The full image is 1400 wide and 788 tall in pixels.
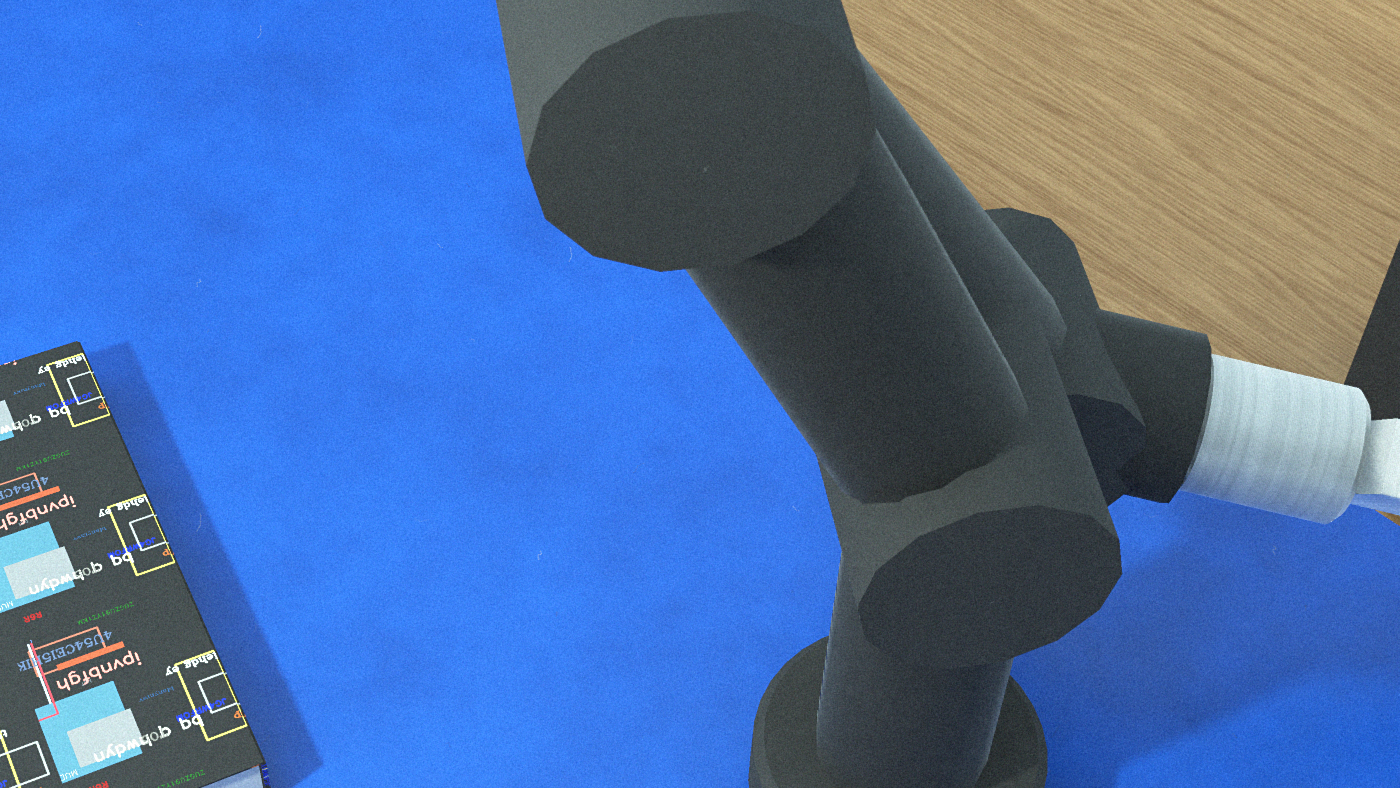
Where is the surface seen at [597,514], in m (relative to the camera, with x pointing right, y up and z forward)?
(-0.043, -0.051, 0.988)

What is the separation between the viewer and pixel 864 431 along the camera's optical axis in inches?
26.87

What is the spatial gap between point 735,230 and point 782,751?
33.9 cm

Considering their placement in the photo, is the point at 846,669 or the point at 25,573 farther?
the point at 25,573

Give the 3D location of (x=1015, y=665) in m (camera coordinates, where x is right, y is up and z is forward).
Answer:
(0.128, -0.110, 0.948)

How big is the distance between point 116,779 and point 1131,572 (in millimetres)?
420

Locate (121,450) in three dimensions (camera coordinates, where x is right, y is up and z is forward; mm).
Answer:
(-239, -23, 963)

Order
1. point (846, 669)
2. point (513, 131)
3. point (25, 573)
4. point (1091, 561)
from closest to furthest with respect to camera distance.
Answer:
point (1091, 561) → point (846, 669) → point (25, 573) → point (513, 131)

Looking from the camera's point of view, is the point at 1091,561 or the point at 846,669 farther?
the point at 846,669

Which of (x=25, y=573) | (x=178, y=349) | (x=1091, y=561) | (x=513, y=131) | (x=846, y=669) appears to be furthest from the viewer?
(x=513, y=131)

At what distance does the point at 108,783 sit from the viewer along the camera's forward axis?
861 mm

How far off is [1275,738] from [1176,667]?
48 millimetres

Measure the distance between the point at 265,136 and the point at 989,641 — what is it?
52.5cm

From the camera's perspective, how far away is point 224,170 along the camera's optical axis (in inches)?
43.81

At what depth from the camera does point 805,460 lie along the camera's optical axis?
3.322 feet

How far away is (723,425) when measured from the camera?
102.3 centimetres

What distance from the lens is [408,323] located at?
1054 millimetres

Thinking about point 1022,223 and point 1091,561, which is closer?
point 1091,561

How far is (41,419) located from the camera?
972 millimetres

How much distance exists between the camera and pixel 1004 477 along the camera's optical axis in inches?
27.81

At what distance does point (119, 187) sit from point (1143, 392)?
0.52 metres

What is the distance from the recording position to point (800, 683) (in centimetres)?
89.6

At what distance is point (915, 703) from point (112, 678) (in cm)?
31.1
